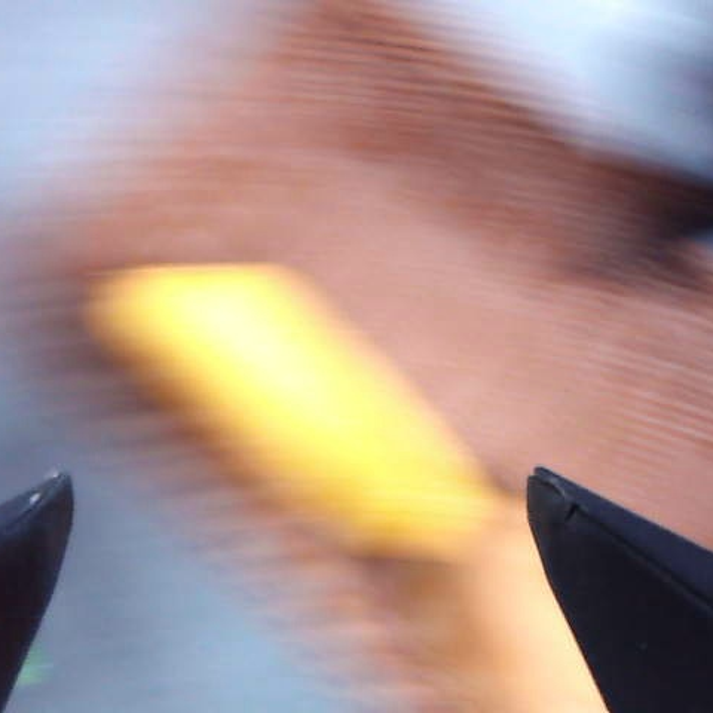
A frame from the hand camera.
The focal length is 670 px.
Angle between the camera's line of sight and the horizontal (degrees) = 59
